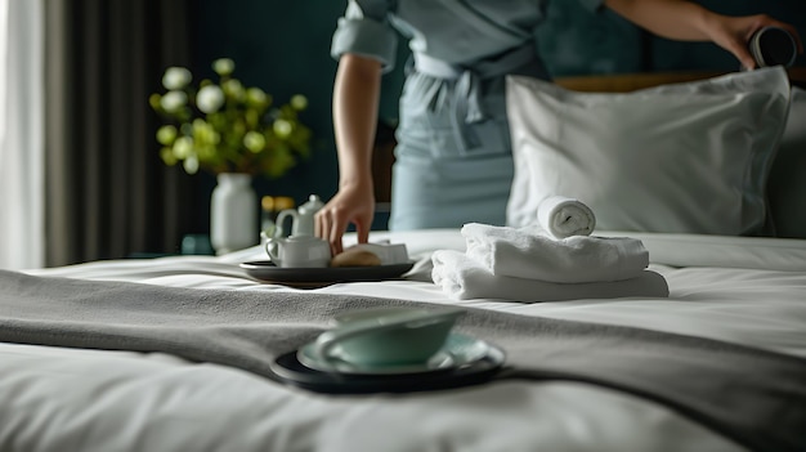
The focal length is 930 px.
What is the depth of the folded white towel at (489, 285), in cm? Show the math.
Edges: (431, 272), (667, 294)
Real span ≈ 35.5 cm
Apparent span = √((667 - 431)² + (294 - 272)²) = 237 px
Depth = focal length × real span / apparent span = 930 × 35.5 / 237 = 139.3 cm
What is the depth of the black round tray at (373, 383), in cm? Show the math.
Edges: (270, 368), (498, 372)
Real span ≈ 20.6 cm
Apparent span = √((498 - 270)² + (372 - 368)²) = 228 px
Depth = focal length × real span / apparent span = 930 × 20.6 / 228 = 84.0 cm
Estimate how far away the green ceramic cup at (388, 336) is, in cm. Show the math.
Edges: (314, 343), (450, 334)
Real span ≈ 12.5 cm
Apparent span = √((450 - 314)² + (343 - 334)²) = 136 px
Depth = focal length × real span / apparent span = 930 × 12.5 / 136 = 85.5 cm
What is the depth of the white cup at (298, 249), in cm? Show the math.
Edges: (266, 251), (331, 252)
Real span ≈ 12.6 cm
Apparent span = √((331 - 266)² + (252 - 251)²) = 65 px
Depth = focal length × real span / apparent span = 930 × 12.6 / 65 = 180.3 cm
